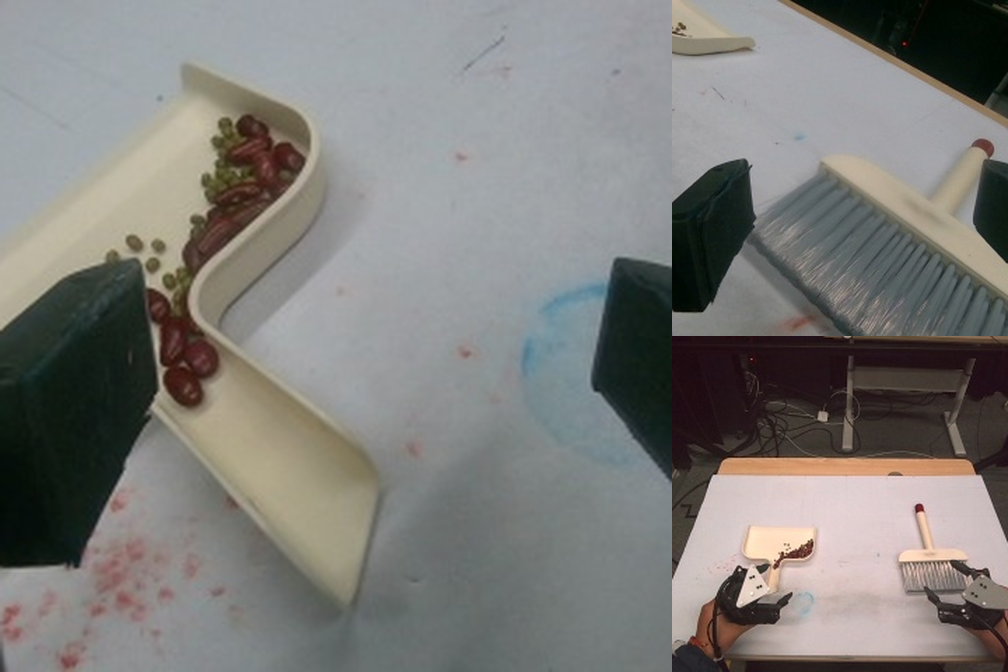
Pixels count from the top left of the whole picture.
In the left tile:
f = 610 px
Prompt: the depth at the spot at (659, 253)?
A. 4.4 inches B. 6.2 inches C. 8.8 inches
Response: B

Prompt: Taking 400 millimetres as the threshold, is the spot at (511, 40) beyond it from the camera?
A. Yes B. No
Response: B

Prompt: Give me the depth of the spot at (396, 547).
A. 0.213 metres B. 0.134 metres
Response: B

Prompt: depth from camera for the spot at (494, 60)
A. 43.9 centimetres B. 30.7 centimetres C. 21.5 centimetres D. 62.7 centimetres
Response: C

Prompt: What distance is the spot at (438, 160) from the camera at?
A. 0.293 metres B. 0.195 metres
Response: B

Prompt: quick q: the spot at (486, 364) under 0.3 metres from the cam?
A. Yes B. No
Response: A

